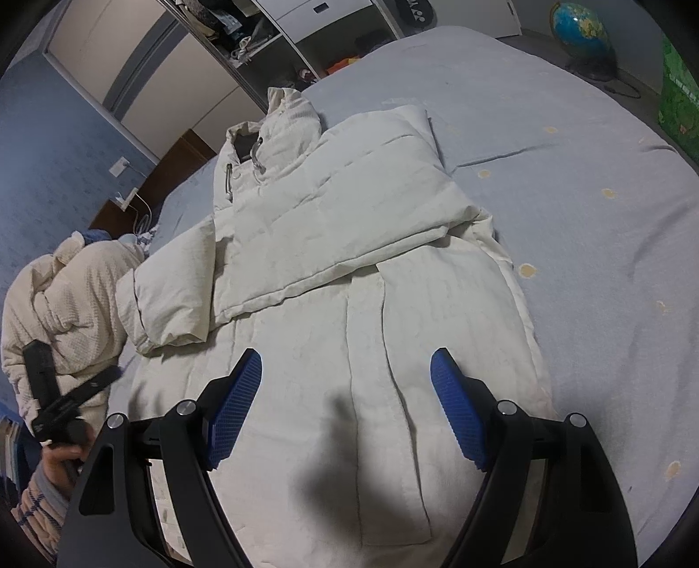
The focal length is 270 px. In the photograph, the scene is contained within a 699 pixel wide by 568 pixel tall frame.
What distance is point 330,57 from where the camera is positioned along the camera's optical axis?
1360 millimetres

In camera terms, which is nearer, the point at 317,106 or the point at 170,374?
the point at 170,374

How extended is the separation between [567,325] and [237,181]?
0.499 metres

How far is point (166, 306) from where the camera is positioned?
0.268m

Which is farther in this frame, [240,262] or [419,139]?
[240,262]

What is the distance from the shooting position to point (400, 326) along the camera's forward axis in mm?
156

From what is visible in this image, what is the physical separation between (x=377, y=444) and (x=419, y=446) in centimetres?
2.3

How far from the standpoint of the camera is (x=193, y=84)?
107.5 centimetres

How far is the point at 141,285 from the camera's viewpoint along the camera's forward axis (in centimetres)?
27.7

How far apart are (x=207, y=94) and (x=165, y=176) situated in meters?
0.580

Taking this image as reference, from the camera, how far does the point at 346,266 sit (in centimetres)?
21.1

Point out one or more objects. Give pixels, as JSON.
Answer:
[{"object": "cream knitted garment", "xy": [63, 302]}]

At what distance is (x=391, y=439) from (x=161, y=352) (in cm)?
38.2

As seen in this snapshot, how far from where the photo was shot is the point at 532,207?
190 mm

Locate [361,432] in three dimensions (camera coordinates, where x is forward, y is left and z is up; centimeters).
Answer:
(13.7, -0.7, -8.4)

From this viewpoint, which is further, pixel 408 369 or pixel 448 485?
pixel 408 369

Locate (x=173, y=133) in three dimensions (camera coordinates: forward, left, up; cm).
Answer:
(133.8, 118.4, 102.0)

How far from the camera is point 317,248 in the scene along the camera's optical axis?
233mm
